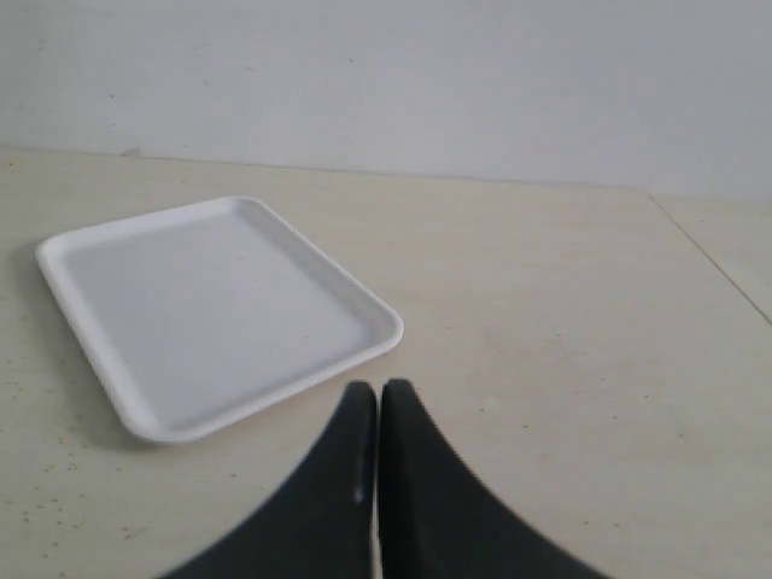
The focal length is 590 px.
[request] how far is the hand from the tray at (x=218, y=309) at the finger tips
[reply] The distance from the fingertips to the tray at (x=218, y=309) is 35.1 centimetres.
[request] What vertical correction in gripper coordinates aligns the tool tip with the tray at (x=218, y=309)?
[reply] For the arm to point straight at the tray at (x=218, y=309), its up/down shift in the gripper frame is 11.6 centimetres down.
